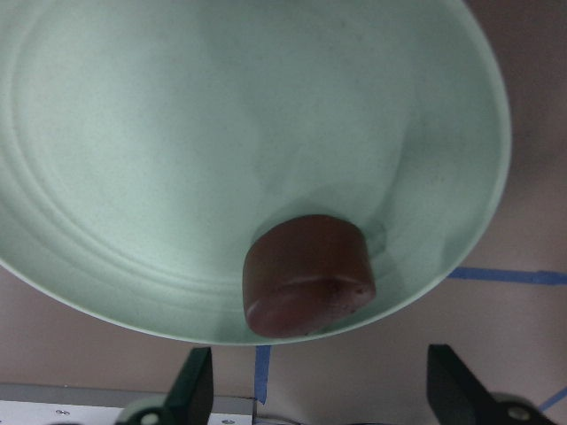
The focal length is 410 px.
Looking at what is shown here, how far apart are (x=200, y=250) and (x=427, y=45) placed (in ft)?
0.44

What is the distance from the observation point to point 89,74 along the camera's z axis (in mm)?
134

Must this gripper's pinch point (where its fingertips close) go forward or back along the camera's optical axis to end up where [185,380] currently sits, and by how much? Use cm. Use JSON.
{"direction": "back", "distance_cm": 3.7}

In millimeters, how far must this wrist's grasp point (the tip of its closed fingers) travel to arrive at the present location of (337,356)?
132

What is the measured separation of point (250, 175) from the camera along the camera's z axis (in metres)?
0.17

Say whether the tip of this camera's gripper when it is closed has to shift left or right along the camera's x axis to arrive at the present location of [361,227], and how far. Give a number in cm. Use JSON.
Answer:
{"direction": "right", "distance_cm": 2.1}

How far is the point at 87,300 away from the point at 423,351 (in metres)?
0.21

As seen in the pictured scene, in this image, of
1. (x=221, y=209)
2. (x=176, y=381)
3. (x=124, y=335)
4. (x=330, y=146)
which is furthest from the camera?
(x=124, y=335)

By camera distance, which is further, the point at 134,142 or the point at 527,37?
the point at 134,142

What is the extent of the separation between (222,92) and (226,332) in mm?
130

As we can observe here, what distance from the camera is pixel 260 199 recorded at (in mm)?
174

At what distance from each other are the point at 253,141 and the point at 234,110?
0.01 metres

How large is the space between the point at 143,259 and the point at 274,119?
0.342ft

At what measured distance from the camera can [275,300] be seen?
0.17 m

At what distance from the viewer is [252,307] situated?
0.17m

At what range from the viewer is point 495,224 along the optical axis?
0.18 meters

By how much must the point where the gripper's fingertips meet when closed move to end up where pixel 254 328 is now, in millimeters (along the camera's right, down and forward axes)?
(-26, -7, 21)

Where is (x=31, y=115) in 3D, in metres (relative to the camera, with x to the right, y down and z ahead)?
(-0.091, -0.034, 0.145)

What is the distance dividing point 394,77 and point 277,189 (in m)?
0.06

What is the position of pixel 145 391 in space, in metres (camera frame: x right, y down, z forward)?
(-0.117, 0.149, 0.339)

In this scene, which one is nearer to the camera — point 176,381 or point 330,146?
point 176,381

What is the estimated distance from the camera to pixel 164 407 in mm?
110

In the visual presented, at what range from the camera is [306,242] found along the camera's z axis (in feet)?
0.55

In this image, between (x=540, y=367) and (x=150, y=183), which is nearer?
(x=150, y=183)

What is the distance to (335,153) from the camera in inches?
6.12

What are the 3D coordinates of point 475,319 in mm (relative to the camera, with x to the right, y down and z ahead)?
(112, 64, 244)

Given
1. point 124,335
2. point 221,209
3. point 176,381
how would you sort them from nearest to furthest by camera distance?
point 176,381
point 221,209
point 124,335
